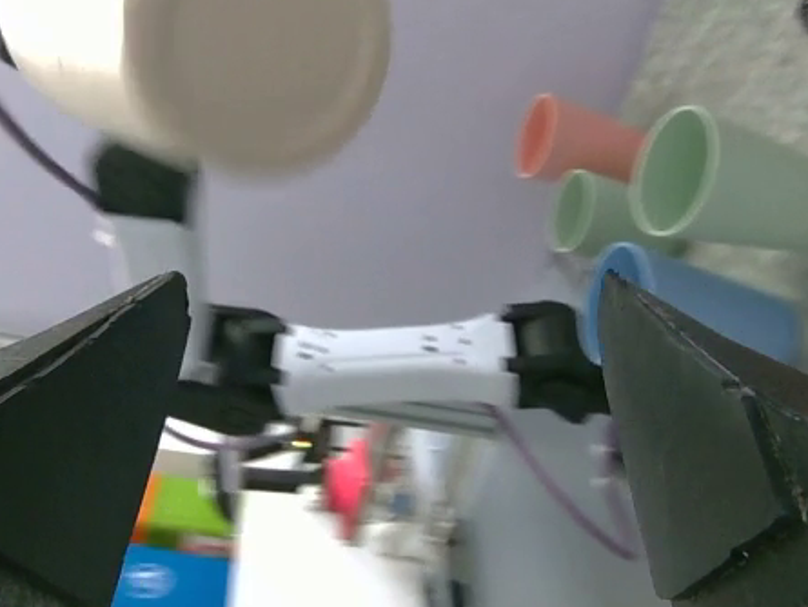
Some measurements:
- Imagine wiping the image blank with a sideways stroke beginning at the left border. Does the blue cup near (747, 315) vanish ahead of the centre point?
- No
- Gust hitting the blue cup near (747, 315) on its outward-facing side: would it move left or right in the photo?
- Left
